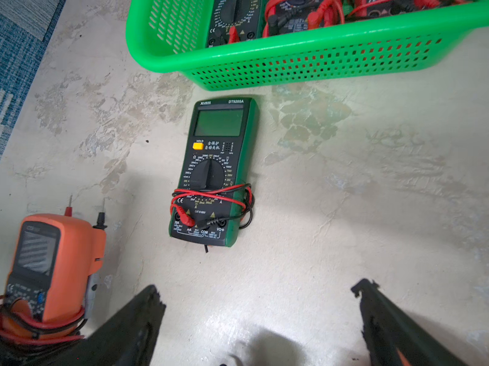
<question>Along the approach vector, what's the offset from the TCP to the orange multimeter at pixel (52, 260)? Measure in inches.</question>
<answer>about 3.1 inches</answer>
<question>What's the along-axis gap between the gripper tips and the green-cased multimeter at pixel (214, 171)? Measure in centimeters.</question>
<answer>about 15.7 centimeters</answer>
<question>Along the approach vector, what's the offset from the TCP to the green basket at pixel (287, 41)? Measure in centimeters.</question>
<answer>about 13.8 centimeters</answer>
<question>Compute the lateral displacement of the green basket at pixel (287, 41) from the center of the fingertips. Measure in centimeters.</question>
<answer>right by 2.2 centimeters</answer>
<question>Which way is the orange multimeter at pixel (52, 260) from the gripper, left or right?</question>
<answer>left</answer>
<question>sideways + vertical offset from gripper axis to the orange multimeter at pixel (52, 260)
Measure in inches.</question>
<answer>left by 7.8 inches and down by 2.4 inches</answer>
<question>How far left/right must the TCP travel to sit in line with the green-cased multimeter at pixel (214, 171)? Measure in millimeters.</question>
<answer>left by 54 millimeters</answer>
